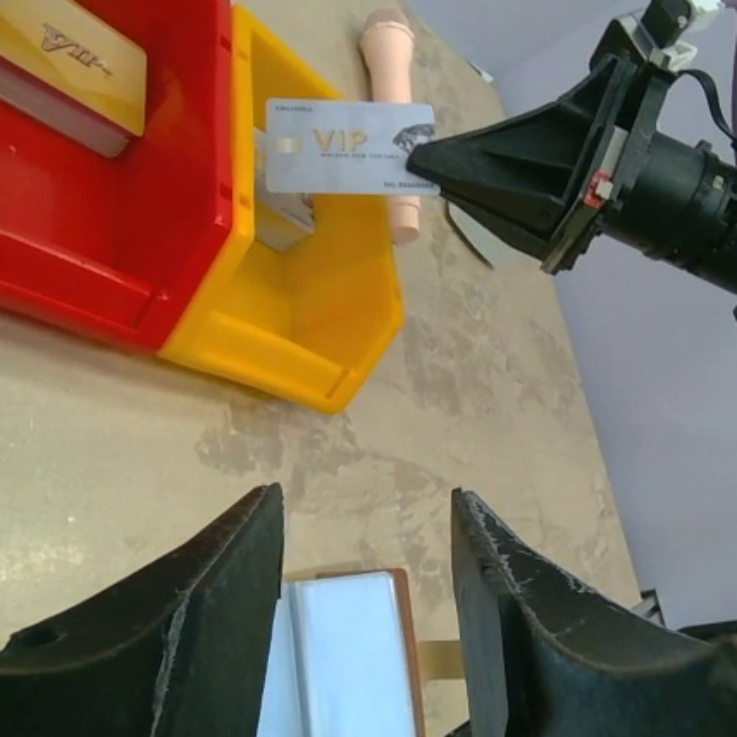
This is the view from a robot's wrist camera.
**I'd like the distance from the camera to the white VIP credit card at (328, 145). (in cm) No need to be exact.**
About 33 centimetres.

